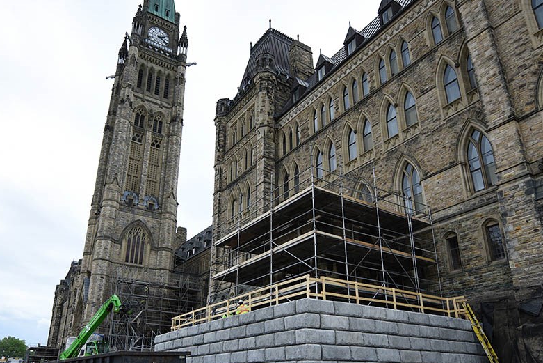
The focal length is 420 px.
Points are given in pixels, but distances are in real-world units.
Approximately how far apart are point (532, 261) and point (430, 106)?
9023mm

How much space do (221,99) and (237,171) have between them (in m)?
7.95

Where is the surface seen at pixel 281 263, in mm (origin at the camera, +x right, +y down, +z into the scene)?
(430, 4124, 20587)

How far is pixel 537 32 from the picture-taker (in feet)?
55.9

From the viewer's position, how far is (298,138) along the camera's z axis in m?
28.8

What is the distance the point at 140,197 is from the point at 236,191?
75.2 ft

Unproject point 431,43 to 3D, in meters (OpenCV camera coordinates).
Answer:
(7.67, -6.54, 21.86)

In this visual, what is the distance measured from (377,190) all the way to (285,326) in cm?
1128

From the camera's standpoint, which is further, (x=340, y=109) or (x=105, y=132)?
(x=105, y=132)

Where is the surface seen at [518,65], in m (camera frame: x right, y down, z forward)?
(9.29, -4.28, 17.18)

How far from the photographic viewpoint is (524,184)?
1531 centimetres

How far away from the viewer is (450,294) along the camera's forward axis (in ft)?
57.7

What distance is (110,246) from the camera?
45.0 m

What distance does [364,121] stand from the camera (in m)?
24.3

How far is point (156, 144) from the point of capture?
5614 cm

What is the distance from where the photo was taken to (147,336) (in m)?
39.3

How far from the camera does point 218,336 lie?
48.8 ft

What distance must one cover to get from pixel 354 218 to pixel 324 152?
750 cm

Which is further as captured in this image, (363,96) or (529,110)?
(363,96)

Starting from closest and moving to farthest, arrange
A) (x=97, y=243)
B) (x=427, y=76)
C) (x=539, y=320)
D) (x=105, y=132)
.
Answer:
(x=539, y=320) → (x=427, y=76) → (x=97, y=243) → (x=105, y=132)

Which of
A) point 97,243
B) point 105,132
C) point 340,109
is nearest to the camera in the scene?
point 340,109

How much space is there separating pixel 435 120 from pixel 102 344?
25.6 meters

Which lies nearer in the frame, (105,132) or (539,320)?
(539,320)
